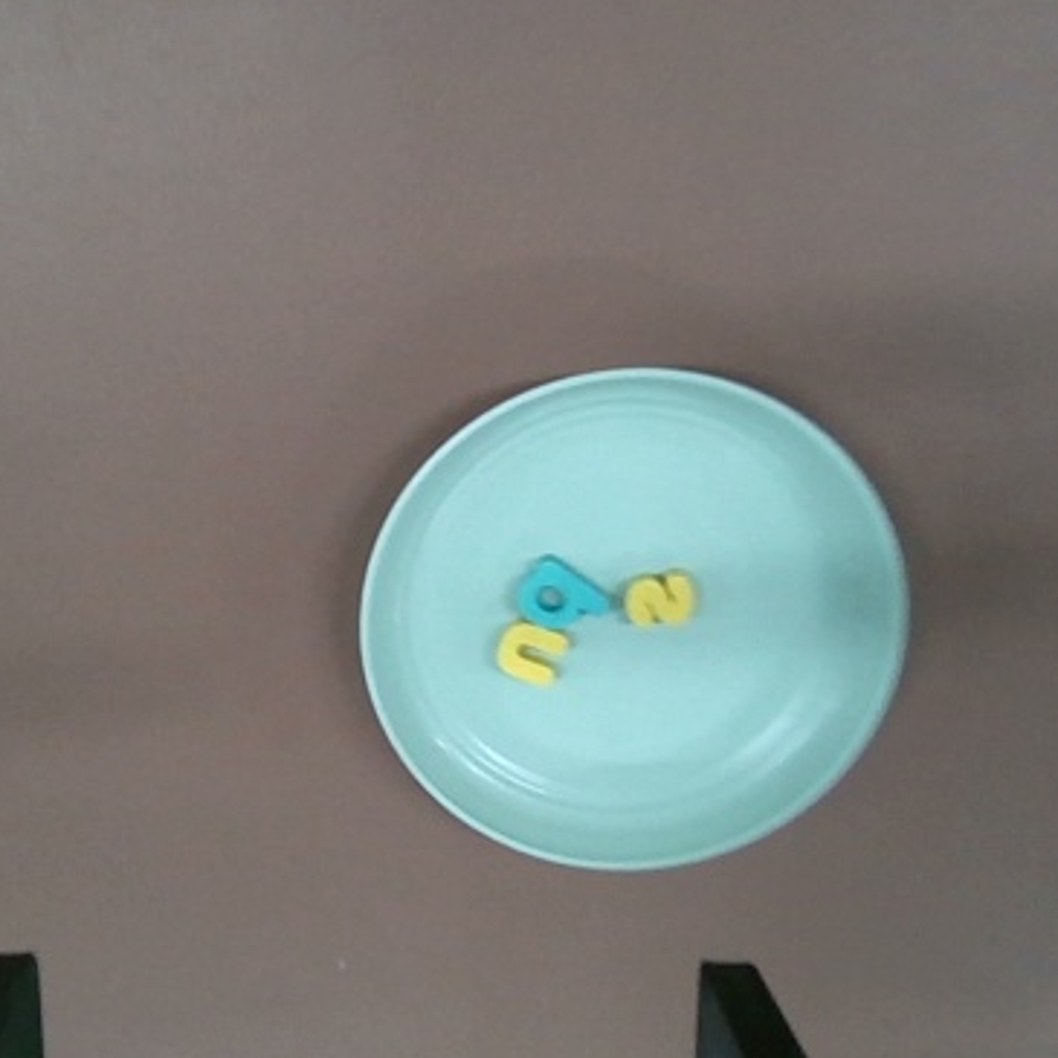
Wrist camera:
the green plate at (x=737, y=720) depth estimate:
44.4 cm.
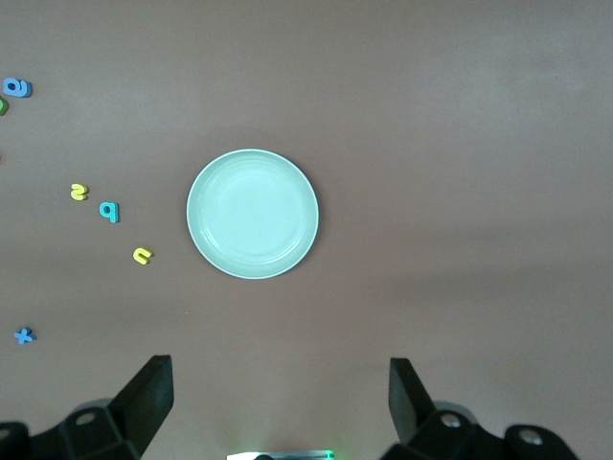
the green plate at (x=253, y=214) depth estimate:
57.7 cm.
